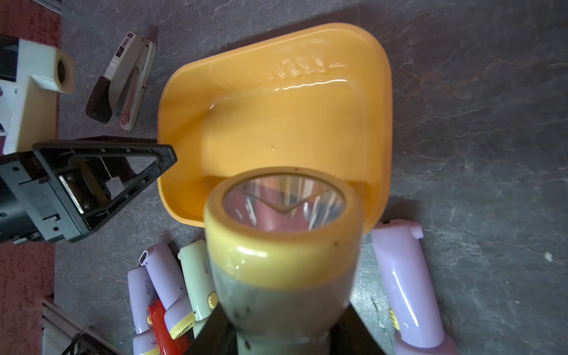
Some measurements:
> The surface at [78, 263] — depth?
About 44.8 cm
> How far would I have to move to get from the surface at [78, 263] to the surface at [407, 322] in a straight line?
About 63.1 cm
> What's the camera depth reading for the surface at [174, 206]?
About 23.4 cm
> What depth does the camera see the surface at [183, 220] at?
About 22.0 cm
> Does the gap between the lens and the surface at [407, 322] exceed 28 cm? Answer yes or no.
No
